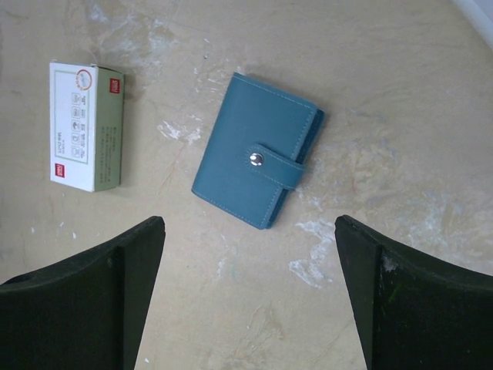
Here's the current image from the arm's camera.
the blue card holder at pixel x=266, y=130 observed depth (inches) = 8.8
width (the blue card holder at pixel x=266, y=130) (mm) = 79
